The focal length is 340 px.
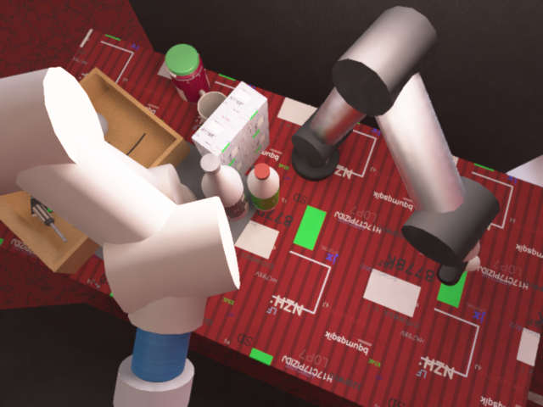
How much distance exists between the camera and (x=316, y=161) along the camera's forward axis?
2.346ft

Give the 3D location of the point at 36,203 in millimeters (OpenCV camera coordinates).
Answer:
(-576, -1, 832)

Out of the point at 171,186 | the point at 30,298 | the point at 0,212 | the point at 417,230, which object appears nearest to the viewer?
the point at 417,230

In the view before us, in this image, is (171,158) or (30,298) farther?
(30,298)

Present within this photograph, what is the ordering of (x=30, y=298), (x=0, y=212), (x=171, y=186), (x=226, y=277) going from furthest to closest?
(x=30, y=298), (x=0, y=212), (x=171, y=186), (x=226, y=277)

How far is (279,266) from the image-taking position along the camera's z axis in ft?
2.597

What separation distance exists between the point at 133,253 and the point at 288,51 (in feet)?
2.856

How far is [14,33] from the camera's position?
6.013 feet

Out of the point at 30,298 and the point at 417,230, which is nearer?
the point at 417,230

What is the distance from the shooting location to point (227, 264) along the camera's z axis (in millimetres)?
317

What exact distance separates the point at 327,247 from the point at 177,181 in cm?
37.3

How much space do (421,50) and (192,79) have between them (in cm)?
55.2

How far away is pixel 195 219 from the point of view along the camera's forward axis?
1.066 feet

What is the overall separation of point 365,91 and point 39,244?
757 millimetres

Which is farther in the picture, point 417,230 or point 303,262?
point 303,262

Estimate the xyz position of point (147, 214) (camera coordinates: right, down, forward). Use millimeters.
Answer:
(-117, 10, 320)

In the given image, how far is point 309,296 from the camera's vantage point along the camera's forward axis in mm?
775

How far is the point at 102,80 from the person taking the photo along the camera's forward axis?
86.7 cm

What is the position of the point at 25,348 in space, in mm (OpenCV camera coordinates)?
(-623, 367, 860)

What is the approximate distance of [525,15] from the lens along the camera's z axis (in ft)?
2.120

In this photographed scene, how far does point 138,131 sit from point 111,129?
0.234 ft

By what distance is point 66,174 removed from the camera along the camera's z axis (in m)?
0.299

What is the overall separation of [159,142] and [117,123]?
0.412 ft
